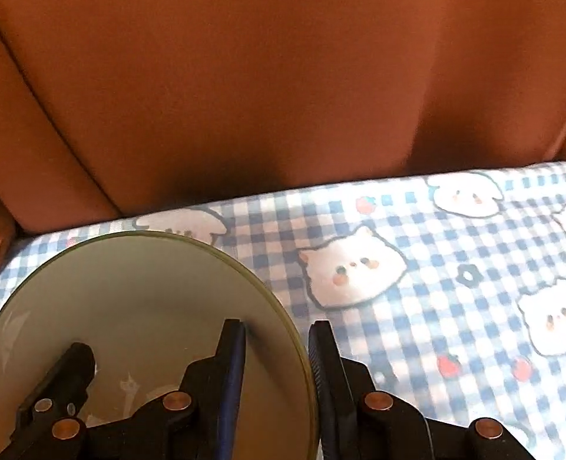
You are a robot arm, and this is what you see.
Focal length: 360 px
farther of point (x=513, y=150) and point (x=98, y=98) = point (x=513, y=150)
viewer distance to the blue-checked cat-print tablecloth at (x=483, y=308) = 0.302 m
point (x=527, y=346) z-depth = 0.273 m
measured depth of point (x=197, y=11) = 0.226 m
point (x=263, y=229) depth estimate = 0.373 m
